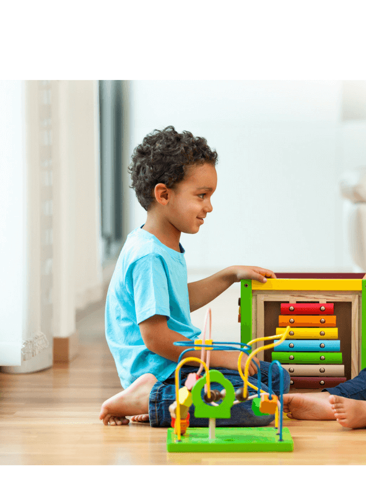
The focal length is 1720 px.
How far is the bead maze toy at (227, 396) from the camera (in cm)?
321.7
